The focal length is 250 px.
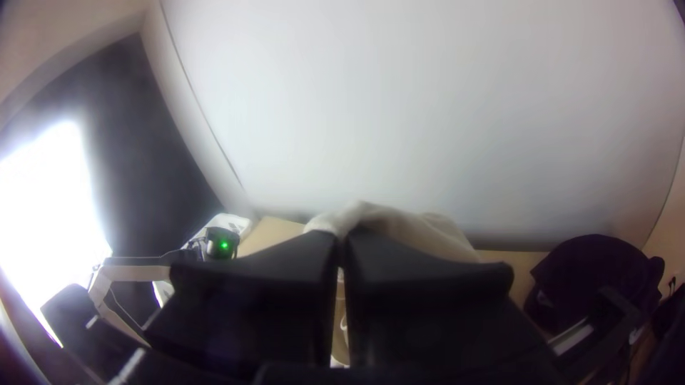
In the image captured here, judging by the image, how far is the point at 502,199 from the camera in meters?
0.538

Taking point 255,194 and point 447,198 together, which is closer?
point 447,198

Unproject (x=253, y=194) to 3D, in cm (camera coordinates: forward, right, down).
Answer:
(127.6, -48.9, 16.9)

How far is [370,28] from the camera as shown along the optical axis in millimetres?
491

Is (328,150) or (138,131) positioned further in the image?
(138,131)

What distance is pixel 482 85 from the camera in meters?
0.432

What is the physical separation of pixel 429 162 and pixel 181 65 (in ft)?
4.108

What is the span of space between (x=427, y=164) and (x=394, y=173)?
4.27 inches

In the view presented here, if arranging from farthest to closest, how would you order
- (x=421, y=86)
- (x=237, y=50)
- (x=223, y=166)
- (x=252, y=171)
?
(x=223, y=166)
(x=252, y=171)
(x=237, y=50)
(x=421, y=86)

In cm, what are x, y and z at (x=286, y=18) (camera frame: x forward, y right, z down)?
(57.9, -15.6, -40.2)

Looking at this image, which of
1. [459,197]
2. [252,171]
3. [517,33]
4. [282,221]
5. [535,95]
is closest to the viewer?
[517,33]

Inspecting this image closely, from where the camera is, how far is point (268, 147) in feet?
3.102

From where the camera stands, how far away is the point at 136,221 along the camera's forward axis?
1.190 meters

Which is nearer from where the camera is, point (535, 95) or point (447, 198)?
point (535, 95)

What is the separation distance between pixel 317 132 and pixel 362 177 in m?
0.197

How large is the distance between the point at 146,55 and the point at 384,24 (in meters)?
1.752

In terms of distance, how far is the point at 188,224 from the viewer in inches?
60.27

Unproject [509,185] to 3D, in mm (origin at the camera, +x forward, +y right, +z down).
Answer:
(511, 416, 56)

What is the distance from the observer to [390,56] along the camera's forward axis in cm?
50.8

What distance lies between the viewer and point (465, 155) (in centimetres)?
54.1

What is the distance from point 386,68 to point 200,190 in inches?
66.25

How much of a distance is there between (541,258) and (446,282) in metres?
0.618

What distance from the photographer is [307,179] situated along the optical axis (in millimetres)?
924
